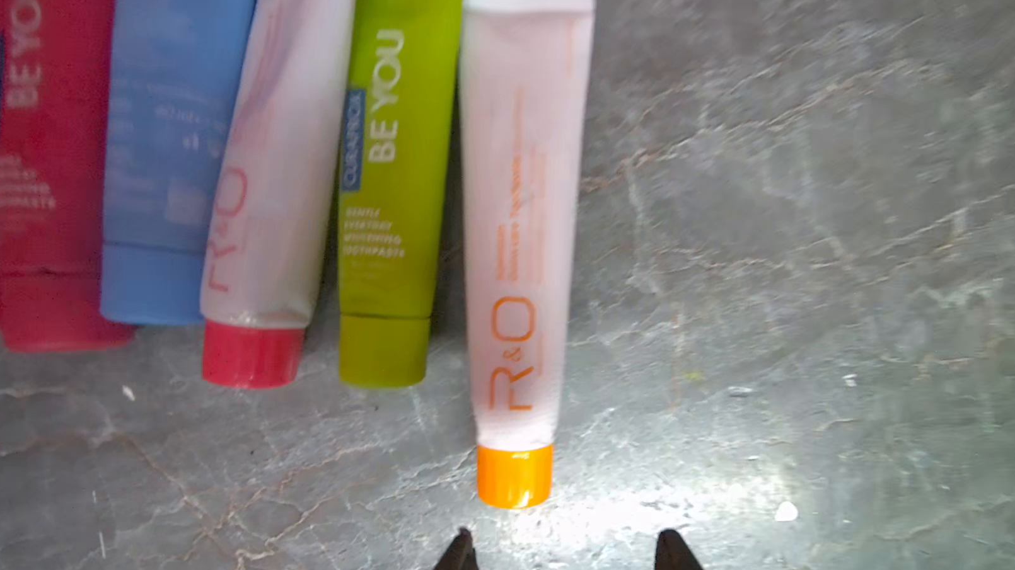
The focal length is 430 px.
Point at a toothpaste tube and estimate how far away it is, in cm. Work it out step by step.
Position in the image: (521, 233)
Endpoints: (465, 243), (573, 250)
Span in the image = √((573 - 465)² + (250 - 243)²) = 108 px
Physical span ≈ 3.9 cm
Depth = focal length · physical span / span in the image = 430 · 3.9 / 108 = 15.5 cm
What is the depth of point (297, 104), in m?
0.129
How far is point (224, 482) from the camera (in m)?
0.166
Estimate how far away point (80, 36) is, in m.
0.130
